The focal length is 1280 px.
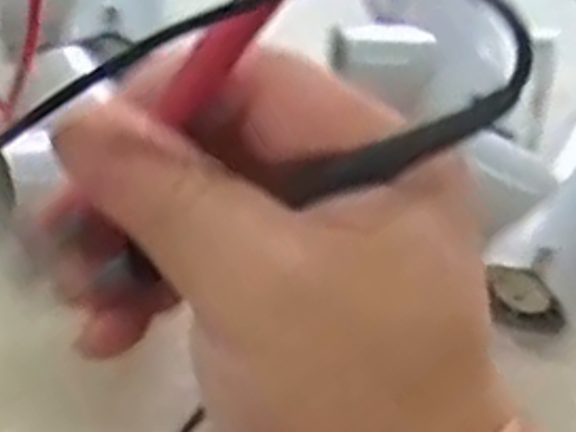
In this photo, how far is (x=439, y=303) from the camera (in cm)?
28.5

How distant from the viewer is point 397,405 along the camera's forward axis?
284mm

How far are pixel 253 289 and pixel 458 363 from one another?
4.9 centimetres

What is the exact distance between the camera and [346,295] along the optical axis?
280mm

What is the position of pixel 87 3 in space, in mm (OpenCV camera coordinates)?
(-66, -70, 423)

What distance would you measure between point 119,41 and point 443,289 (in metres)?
0.172

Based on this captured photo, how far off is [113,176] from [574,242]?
0.525 ft

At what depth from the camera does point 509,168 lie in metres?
0.403

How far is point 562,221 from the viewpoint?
0.388m

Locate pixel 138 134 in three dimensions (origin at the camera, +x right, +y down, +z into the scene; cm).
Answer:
(-3.4, -1.8, 28.8)

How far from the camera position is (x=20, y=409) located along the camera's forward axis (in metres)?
0.367

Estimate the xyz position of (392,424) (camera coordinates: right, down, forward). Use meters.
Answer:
(0.023, 0.046, 0.285)

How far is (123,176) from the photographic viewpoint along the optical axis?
28.8 centimetres

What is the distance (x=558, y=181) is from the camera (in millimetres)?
394

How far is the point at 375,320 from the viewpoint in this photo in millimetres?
281
